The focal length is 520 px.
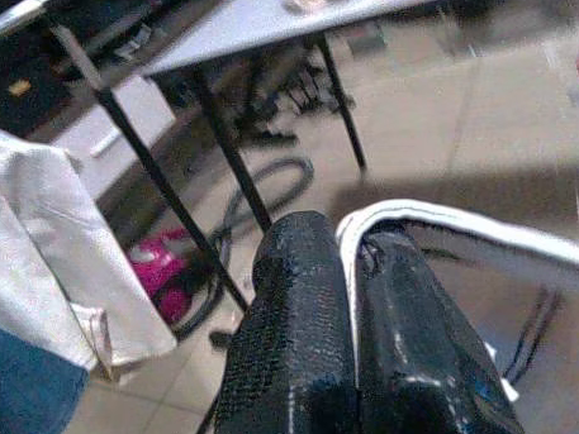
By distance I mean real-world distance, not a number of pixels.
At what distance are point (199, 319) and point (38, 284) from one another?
2.306 ft

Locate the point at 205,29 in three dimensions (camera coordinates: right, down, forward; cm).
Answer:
(-16.4, -36.7, 99.4)

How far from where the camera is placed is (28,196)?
2.130 feet

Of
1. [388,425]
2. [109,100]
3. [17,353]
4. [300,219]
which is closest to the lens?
[388,425]

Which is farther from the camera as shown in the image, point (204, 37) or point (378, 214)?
point (204, 37)

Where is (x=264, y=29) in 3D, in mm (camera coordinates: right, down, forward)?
(-42, -308, 834)

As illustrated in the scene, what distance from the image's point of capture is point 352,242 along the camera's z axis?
0.272 ft

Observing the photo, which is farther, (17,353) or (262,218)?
(262,218)

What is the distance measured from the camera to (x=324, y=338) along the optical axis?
62 millimetres

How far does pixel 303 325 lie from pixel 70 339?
676 millimetres

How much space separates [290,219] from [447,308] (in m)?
0.032

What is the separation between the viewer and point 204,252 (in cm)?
101.4

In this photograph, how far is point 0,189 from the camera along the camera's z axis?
25.05 inches

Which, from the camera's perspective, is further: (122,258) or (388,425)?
(122,258)

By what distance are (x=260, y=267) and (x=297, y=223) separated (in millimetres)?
14

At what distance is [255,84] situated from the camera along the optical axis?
3.442ft

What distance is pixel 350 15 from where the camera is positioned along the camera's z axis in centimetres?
73.0

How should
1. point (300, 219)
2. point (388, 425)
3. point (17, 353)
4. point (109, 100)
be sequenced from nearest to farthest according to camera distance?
1. point (388, 425)
2. point (300, 219)
3. point (17, 353)
4. point (109, 100)

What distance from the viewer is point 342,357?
0.061m

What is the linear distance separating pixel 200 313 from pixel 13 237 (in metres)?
0.734

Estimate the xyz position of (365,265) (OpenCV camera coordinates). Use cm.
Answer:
(1.1, 0.7, 7.7)

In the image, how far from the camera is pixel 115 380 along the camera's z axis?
0.738 metres
